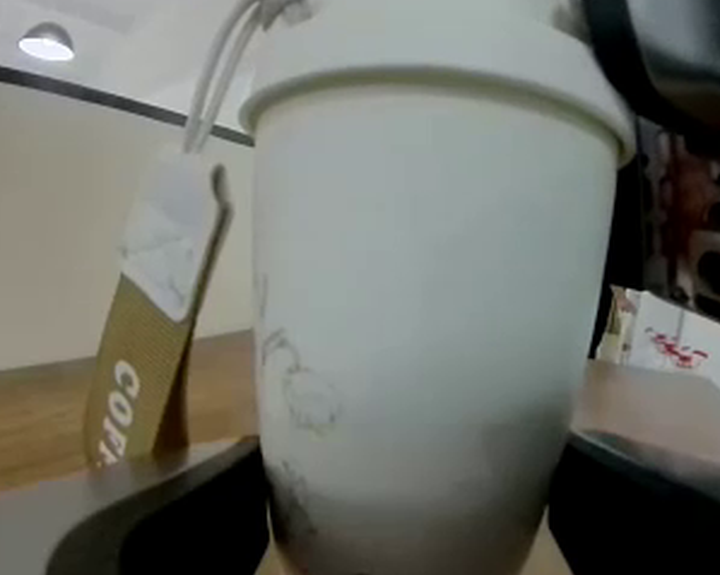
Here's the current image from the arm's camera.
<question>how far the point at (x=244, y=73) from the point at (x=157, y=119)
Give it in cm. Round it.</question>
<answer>around 321 centimeters</answer>
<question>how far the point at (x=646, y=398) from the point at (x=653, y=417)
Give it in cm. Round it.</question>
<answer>around 5 centimeters</answer>
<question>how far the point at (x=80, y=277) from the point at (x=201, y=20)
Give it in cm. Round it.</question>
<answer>around 388 centimeters</answer>
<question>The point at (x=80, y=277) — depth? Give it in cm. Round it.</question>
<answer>around 34 centimeters</answer>
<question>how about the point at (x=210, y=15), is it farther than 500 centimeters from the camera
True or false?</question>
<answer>false</answer>
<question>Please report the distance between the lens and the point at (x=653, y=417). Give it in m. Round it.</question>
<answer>around 0.27 meters</answer>
